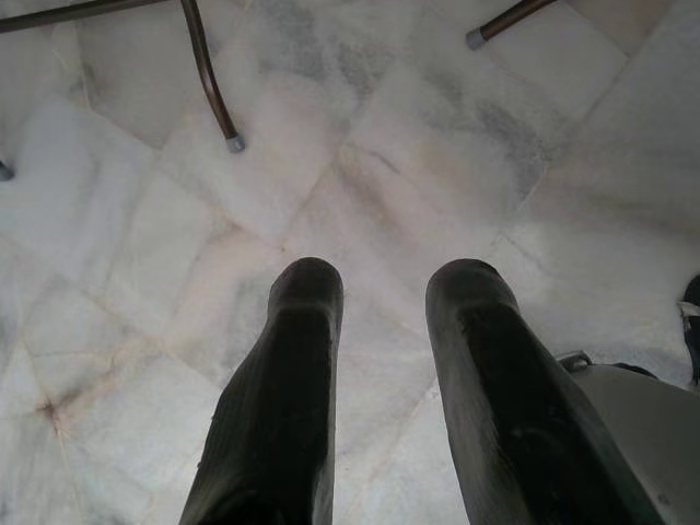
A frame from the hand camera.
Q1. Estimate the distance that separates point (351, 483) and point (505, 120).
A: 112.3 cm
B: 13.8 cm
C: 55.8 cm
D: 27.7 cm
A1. C: 55.8 cm

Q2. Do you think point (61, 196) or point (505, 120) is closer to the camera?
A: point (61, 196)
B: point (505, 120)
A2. B: point (505, 120)

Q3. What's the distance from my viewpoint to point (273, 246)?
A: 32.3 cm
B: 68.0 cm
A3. B: 68.0 cm

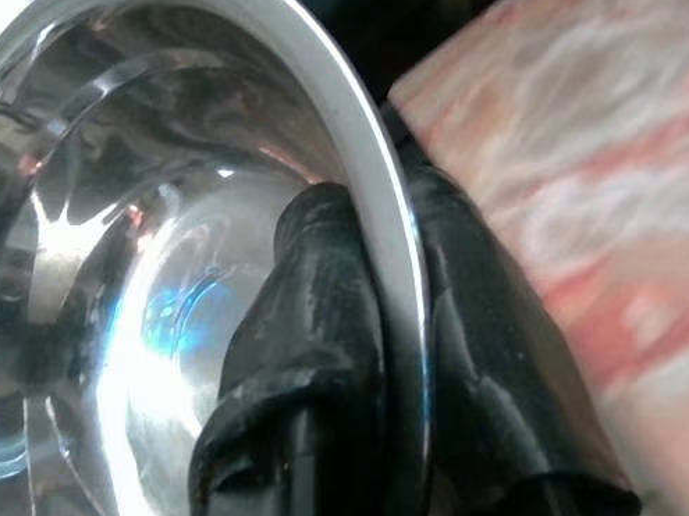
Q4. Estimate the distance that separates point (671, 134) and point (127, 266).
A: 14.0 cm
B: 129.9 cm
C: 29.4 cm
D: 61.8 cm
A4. C: 29.4 cm

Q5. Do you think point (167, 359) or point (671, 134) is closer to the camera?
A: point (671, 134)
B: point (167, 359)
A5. B: point (167, 359)

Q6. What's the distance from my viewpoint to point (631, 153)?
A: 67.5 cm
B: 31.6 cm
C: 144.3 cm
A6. B: 31.6 cm

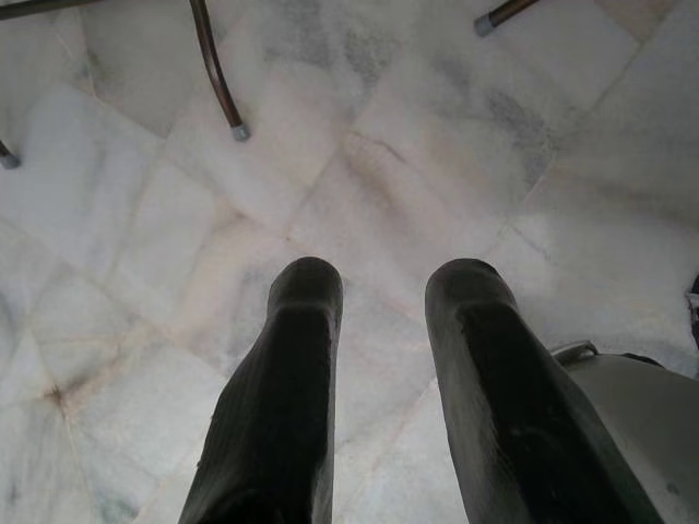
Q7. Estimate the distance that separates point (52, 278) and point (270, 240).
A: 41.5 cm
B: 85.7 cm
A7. A: 41.5 cm

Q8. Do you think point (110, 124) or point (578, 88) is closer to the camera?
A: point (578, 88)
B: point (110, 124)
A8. A: point (578, 88)

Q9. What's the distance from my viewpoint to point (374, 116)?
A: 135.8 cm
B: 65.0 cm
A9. B: 65.0 cm

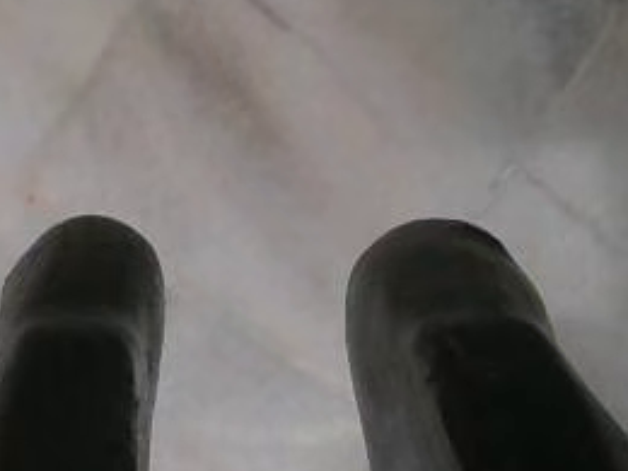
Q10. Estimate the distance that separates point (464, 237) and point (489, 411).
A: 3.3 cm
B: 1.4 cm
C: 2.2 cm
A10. A: 3.3 cm

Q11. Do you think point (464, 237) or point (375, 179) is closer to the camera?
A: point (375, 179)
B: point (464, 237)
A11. B: point (464, 237)

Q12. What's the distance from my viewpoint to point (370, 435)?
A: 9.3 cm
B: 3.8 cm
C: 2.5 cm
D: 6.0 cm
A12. A: 9.3 cm

